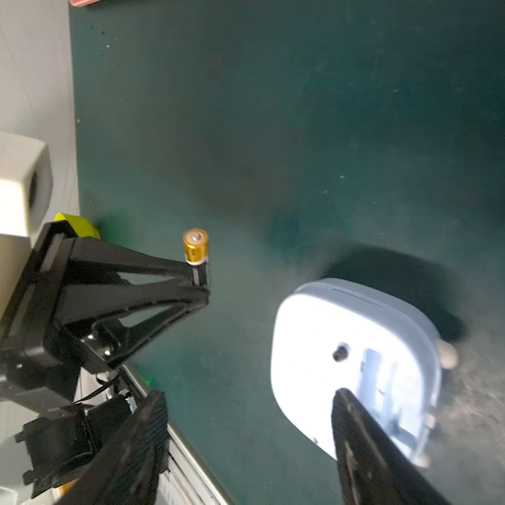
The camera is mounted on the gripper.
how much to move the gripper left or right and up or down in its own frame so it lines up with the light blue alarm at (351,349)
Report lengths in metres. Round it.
right: 0.06 m; down: 0.03 m
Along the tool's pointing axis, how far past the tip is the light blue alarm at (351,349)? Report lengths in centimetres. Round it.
5 cm
